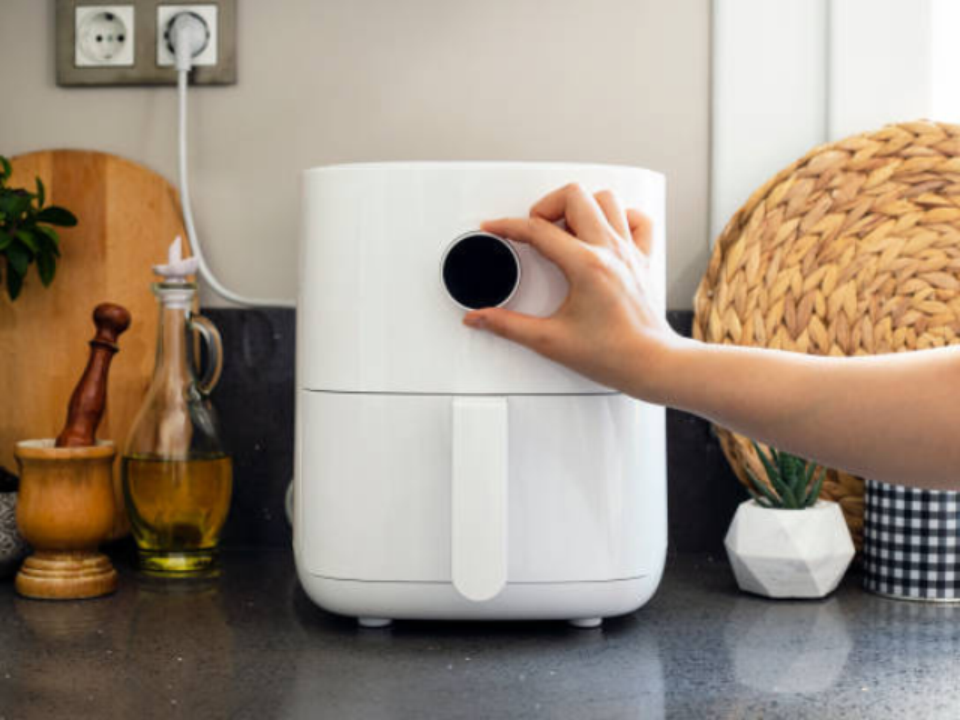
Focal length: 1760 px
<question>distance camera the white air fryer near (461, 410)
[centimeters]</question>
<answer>112.2cm</answer>
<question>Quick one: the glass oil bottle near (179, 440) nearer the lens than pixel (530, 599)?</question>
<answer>no</answer>
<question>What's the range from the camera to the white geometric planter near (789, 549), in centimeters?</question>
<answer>125.2cm</answer>
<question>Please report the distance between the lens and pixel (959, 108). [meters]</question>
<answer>1.421m</answer>
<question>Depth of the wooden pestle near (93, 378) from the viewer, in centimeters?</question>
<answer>131.0cm</answer>
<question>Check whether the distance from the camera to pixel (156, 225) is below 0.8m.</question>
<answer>no</answer>
